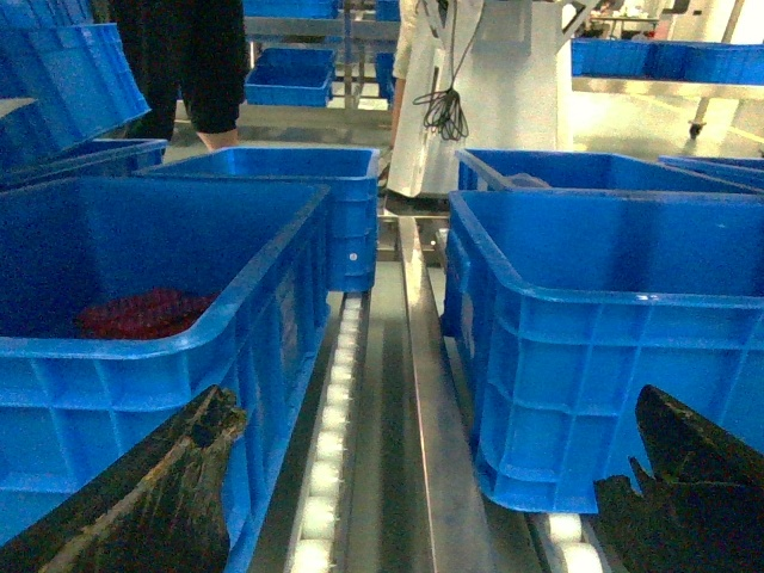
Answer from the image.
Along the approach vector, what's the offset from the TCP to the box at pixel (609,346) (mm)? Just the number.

150

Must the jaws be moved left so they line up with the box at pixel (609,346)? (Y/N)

N

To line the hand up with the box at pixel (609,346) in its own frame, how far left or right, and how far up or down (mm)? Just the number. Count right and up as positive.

116, -97

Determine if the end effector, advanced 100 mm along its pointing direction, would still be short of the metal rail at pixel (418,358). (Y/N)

Y

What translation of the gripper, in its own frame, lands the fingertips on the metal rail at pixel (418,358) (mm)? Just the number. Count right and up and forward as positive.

17, -242, 327

